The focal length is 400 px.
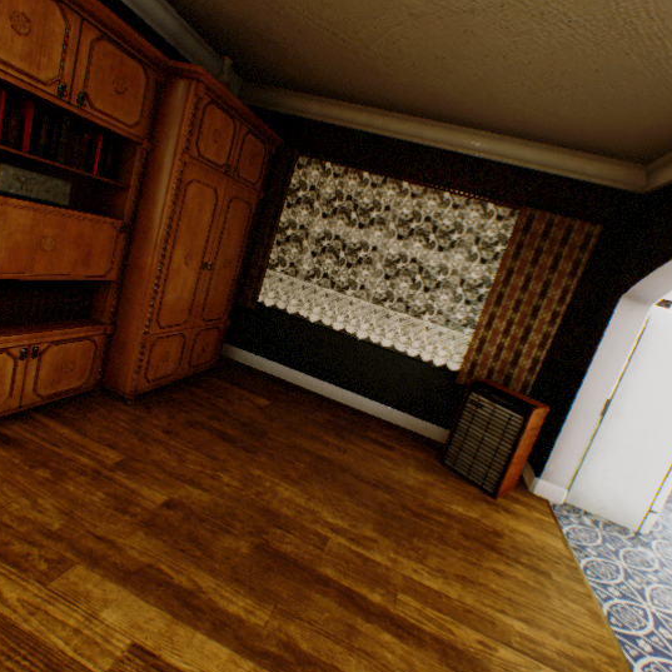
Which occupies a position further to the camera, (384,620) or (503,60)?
(503,60)

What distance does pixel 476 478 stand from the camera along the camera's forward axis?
3793mm

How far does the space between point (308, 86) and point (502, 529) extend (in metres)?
4.50

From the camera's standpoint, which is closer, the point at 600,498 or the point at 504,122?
the point at 504,122

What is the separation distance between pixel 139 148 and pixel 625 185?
4239mm

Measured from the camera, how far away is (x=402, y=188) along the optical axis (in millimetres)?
4344

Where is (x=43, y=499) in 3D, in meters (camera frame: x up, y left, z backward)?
(-0.86, 1.54, -2.07)

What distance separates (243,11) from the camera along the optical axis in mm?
3028

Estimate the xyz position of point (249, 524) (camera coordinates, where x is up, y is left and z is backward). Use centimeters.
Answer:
(-112, 52, -238)

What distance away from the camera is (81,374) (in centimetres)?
302

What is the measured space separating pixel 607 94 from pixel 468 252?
72.0 inches

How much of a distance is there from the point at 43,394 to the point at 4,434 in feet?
1.20

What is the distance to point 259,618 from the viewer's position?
183 cm

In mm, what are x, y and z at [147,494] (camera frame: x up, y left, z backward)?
(-938, 1120, -2342)

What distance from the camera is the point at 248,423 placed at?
3.58 metres

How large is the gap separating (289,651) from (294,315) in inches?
142

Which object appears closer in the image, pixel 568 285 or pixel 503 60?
pixel 503 60

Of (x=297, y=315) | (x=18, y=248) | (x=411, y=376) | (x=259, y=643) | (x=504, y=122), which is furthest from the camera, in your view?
(x=297, y=315)

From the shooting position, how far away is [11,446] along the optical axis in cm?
237

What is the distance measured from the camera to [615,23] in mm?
2110

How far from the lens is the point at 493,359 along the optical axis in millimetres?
4224

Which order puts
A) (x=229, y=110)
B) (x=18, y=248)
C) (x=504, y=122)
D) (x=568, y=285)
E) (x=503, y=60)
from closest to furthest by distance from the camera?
(x=18, y=248) < (x=503, y=60) < (x=229, y=110) < (x=504, y=122) < (x=568, y=285)

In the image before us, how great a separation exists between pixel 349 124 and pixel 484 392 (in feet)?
10.3
